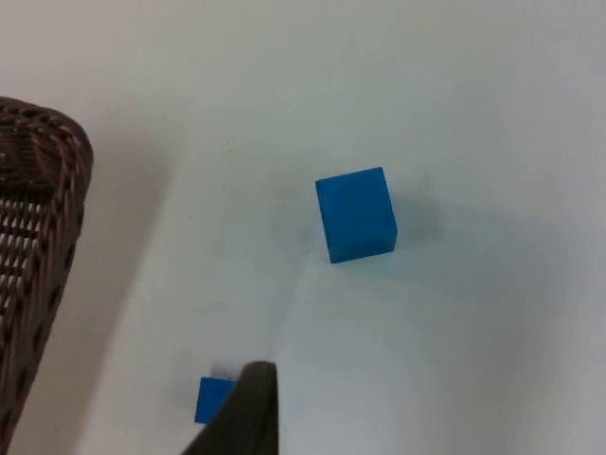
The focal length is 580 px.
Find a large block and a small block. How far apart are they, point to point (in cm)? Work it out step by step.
Large block: at (357, 214), depth ≈ 39.9 cm
Small block: at (214, 397), depth ≈ 39.1 cm
Gap across the image ≈ 15.8 cm
Depth gap = 39.9 - 39.1 = 0.8 cm
Straight-line distance = sqrt(gap across the image^2 + depth gap^2) = sqrt(15.8^2 + 0.8^2) = 15.8 cm
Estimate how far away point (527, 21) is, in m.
0.492
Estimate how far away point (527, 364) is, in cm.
40.4
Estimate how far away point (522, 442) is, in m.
0.389
